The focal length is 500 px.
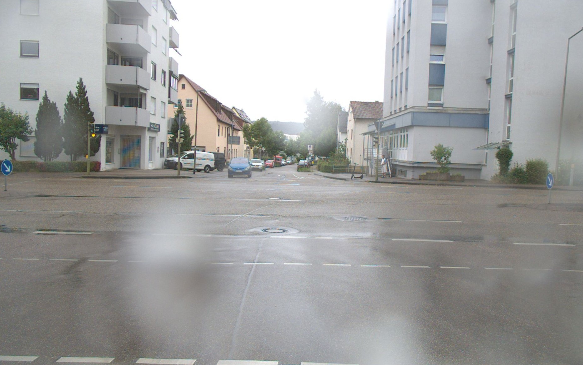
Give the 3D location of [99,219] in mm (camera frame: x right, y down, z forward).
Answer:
(-5641, 1027, 14817)

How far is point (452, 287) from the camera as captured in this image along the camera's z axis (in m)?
7.36

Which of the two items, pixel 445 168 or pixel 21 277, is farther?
pixel 445 168

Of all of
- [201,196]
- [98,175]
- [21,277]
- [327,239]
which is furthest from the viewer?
[98,175]

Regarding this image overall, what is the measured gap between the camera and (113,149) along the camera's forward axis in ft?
128

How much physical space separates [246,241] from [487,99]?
30614 mm

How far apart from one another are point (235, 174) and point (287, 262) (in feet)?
96.8

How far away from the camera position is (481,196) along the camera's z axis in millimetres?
23295

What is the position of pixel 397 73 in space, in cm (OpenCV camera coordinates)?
(937, -924, 4458)

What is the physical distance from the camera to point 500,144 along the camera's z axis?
32128 mm

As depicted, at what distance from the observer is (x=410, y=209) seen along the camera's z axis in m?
18.1

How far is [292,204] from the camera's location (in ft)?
62.4

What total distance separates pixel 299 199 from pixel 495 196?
943 cm

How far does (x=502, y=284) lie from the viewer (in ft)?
24.6

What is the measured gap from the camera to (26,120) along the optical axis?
107 ft

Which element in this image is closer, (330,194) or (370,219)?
(370,219)

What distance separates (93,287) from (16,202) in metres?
13.4

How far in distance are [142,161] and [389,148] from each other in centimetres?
2272

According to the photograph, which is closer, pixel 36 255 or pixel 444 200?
pixel 36 255

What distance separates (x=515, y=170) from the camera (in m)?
30.4

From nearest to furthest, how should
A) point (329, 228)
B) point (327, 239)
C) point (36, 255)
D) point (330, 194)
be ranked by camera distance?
point (36, 255) < point (327, 239) < point (329, 228) < point (330, 194)

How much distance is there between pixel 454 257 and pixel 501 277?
71.1 inches

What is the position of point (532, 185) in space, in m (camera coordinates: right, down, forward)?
(13.61, 0.15, 28.37)
